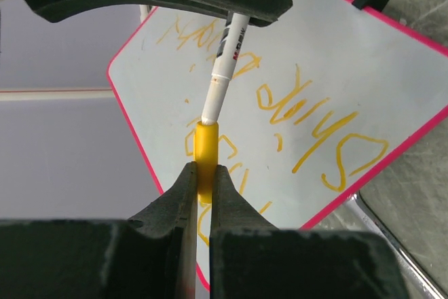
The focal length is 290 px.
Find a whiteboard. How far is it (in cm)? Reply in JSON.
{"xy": [345, 86], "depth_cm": 27.0}
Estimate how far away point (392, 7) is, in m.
0.287
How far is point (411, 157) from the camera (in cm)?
28.9
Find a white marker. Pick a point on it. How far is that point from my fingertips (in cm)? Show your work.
Where the fingertips would meet: at (209, 172), depth ≈ 14.9 cm
White marker: at (237, 20), depth ≈ 13.4 cm
Ahead = object depth − fingertip depth = 13.4 − 14.9 = -1.5 cm
Right of the fingertips ≈ 1.3 cm
Down from the fingertips ≈ -7.1 cm
Total distance = √(ahead² + right² + down²) = √((-1.5)² + 1.3² + (-7.1)²) = 7.4 cm
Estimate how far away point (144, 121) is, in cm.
40.9
